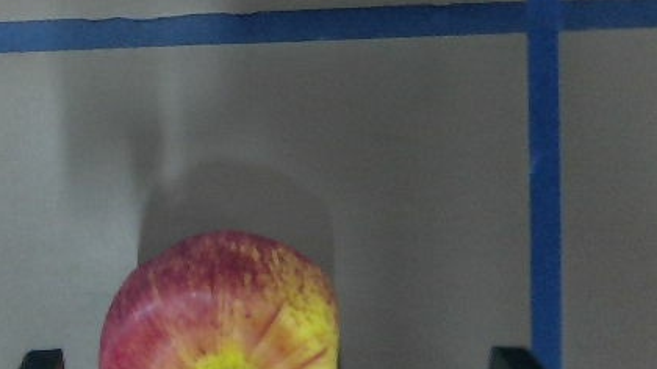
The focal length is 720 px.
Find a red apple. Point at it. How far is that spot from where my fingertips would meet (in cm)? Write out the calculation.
Where the fingertips would meet: pixel (280, 361), depth ≈ 16.0 cm
Red apple: pixel (218, 349), depth ≈ 17.9 cm
Ahead = object depth − fingertip depth = 17.9 − 16.0 = 1.9 cm
Right of the fingertips ≈ -1.4 cm
Down from the fingertips ≈ 0.4 cm
Distance = √(ahead² + right² + down²) = √(1.9² + (-1.4)² + 0.4²) = 2.4 cm
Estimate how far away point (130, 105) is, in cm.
23.3
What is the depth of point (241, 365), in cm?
17.9
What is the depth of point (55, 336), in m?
0.238
